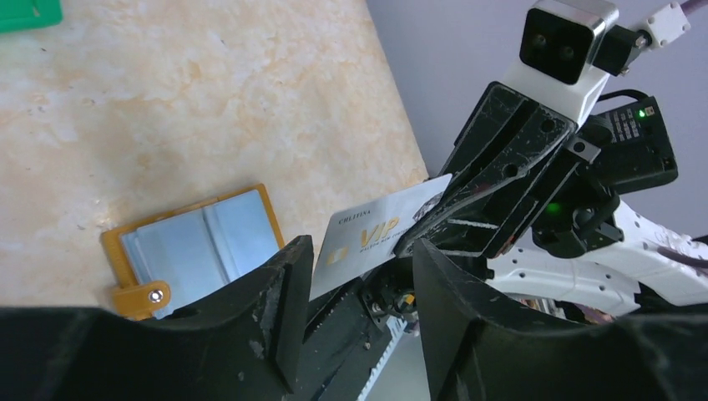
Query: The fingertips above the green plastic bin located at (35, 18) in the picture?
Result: no
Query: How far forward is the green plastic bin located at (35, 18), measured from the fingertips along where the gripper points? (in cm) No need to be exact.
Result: 16
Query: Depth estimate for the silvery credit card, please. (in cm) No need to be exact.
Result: 16
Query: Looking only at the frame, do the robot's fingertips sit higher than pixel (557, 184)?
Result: no
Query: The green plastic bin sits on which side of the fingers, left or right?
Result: left
